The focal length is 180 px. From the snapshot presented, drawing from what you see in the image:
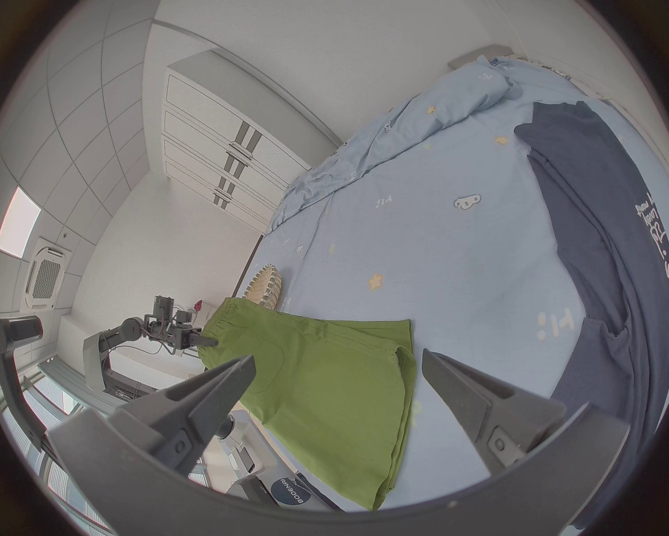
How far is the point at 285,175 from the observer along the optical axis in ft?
4.836

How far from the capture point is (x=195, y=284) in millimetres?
2796

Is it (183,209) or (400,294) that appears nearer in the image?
(400,294)

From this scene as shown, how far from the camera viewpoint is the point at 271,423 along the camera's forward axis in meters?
0.291

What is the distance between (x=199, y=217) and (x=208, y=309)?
167.4 cm

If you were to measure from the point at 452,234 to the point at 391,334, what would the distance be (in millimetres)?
202

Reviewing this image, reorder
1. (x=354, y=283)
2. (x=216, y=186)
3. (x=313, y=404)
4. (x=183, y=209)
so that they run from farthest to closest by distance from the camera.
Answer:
(x=183, y=209), (x=216, y=186), (x=354, y=283), (x=313, y=404)

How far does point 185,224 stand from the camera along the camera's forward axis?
2.639 meters

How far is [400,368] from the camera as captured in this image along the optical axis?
0.235 m

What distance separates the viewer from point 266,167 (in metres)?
1.422

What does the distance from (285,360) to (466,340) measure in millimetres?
357

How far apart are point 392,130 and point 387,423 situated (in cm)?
79.5

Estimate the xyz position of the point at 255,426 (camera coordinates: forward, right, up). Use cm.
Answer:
(41.8, -23.9, -48.1)

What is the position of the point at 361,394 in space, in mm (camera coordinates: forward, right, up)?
(253, 44, -201)

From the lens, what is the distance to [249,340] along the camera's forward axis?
39.8 cm

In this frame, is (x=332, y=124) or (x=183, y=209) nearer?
(x=332, y=124)

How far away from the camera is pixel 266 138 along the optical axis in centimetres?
115.1

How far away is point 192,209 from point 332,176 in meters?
3.276

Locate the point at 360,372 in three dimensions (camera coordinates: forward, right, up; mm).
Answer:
(276, 45, -174)

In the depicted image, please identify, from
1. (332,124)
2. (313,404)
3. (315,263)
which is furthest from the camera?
(332,124)

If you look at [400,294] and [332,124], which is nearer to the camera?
[400,294]

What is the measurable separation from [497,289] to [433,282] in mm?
100

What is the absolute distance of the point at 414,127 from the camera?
464mm
